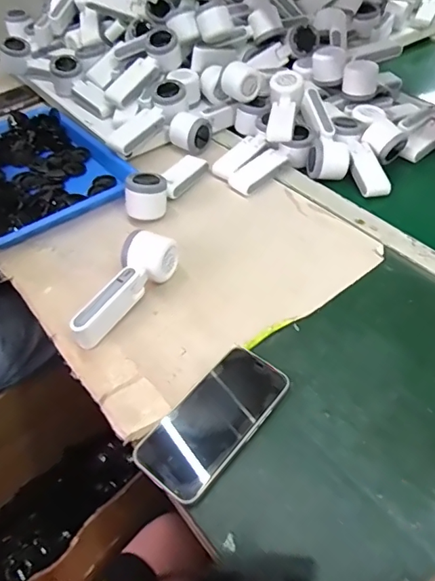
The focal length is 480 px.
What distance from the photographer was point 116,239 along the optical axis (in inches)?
26.53

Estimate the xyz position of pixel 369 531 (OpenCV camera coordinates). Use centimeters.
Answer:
(12.9, 20.3, 40.9)

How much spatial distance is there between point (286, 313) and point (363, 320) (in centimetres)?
9.0

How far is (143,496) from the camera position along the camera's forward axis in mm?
717

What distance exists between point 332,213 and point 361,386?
11.25 inches

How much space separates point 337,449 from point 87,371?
0.28m

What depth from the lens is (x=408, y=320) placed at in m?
0.55

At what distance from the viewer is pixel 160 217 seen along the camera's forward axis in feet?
2.32

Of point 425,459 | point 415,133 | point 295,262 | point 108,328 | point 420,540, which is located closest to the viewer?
point 420,540

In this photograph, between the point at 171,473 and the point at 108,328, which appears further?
the point at 108,328

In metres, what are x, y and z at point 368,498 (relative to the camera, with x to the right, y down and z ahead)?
(0.134, 0.184, 0.427)

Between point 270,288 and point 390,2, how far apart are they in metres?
0.88

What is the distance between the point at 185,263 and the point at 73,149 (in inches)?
13.88

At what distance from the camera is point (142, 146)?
815 millimetres

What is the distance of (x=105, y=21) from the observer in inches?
39.44

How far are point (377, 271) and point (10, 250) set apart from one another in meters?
0.50

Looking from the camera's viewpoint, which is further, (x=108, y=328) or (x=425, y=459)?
(x=108, y=328)

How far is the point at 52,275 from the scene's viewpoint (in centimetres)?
63.8

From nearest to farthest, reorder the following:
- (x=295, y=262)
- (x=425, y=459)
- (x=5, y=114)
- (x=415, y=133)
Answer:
(x=425, y=459)
(x=295, y=262)
(x=415, y=133)
(x=5, y=114)

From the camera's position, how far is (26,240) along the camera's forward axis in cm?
68.5

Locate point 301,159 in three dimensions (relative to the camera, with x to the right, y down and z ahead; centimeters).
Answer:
(13.9, -21.6, 78.4)

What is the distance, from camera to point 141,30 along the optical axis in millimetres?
926

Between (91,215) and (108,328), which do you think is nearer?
(108,328)
